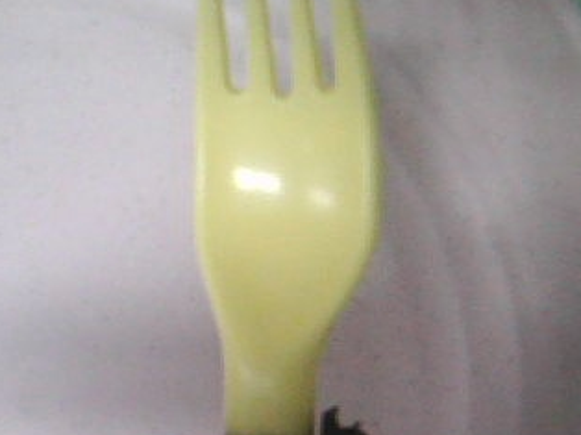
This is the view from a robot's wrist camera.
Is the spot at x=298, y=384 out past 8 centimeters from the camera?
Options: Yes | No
Yes
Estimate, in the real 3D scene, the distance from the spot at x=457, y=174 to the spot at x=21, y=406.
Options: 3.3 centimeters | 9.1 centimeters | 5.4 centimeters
9.1 centimeters
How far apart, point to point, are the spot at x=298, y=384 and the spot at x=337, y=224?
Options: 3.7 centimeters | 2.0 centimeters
2.0 centimeters
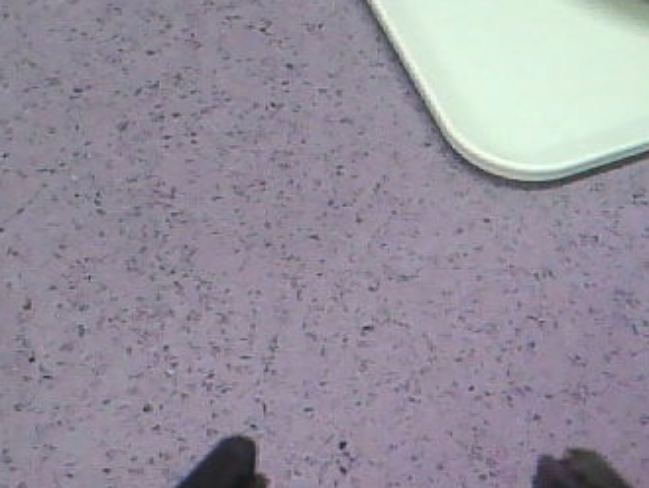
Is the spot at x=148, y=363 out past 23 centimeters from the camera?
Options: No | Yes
Yes
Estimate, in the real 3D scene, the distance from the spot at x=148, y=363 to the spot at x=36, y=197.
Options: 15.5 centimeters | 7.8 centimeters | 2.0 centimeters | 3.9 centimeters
7.8 centimeters
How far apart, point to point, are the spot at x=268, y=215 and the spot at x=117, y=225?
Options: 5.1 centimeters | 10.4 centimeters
5.1 centimeters
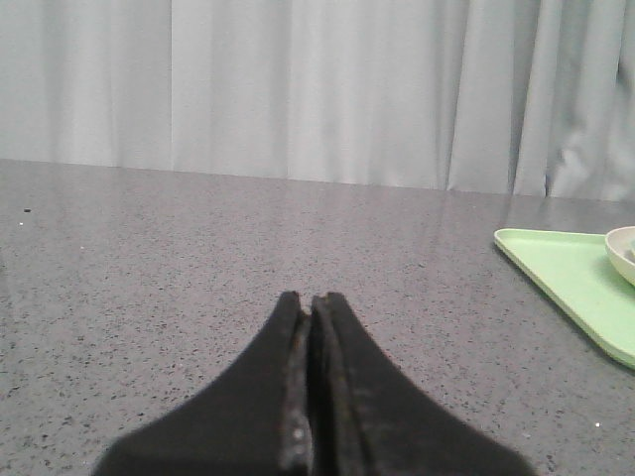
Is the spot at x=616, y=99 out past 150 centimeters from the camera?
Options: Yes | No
No
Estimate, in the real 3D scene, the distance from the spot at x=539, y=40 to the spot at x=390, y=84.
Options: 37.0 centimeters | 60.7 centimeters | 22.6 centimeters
22.6 centimeters
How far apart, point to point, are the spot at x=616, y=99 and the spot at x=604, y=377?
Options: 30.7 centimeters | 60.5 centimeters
60.5 centimeters
